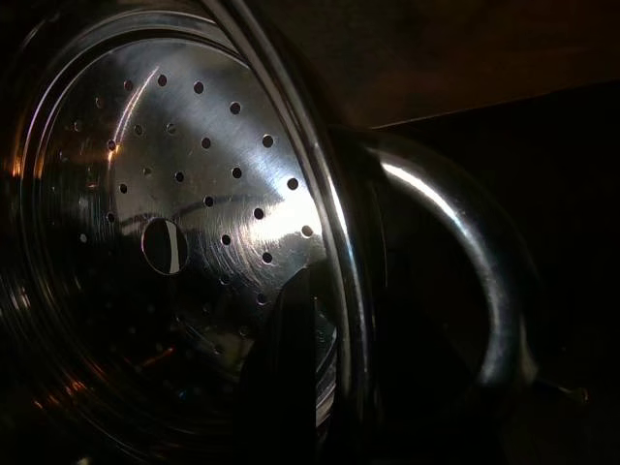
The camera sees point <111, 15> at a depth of 0.142 m.
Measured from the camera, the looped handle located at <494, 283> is 0.068 m away.
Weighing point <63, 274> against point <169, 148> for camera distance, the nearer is point <169, 148>.
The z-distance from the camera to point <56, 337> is 0.197 m.
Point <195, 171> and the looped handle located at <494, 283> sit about 0.120 m from each other.
